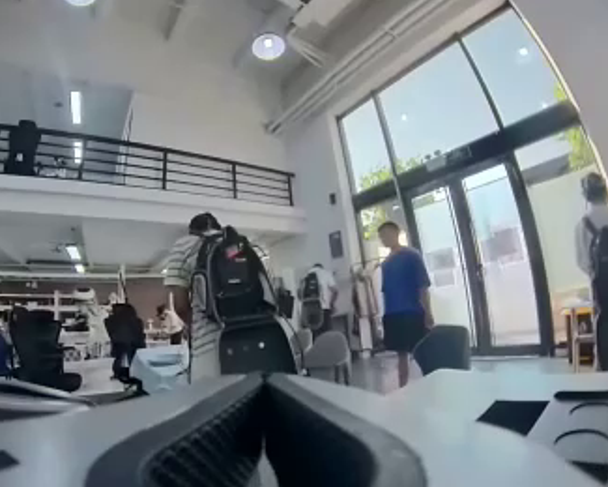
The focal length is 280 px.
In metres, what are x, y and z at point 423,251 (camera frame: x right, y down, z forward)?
(1.714, 0.125, 3.941)

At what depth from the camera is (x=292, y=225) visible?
5.040 metres

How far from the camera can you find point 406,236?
160.16 inches

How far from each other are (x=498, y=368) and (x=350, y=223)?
2.949 meters

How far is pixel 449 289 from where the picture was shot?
361.4 centimetres

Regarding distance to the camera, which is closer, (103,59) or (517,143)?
(517,143)

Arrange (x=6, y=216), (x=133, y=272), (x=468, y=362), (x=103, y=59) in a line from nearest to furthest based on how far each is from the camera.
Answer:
(x=468, y=362) < (x=6, y=216) < (x=103, y=59) < (x=133, y=272)

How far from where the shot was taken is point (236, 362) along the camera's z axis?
3.416ft

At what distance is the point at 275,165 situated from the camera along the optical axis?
5.455 m

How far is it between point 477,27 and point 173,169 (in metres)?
5.121

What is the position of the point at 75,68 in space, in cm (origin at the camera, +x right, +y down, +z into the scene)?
(-415.7, -327.8, 369.3)

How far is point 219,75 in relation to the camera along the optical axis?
506.5 centimetres

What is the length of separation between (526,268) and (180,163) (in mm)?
5051

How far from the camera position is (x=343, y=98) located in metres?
4.720

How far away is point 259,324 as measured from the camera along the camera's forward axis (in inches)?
43.99

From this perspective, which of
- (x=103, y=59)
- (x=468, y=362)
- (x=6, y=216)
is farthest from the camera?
(x=103, y=59)

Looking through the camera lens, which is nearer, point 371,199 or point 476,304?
point 476,304

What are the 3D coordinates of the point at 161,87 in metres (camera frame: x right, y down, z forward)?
(-2.611, -2.950, 4.440)

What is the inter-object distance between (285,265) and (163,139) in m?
3.295

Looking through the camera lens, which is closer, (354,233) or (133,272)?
(354,233)

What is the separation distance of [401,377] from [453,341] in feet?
4.049

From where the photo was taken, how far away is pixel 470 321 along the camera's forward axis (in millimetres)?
3388

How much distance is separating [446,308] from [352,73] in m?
3.970
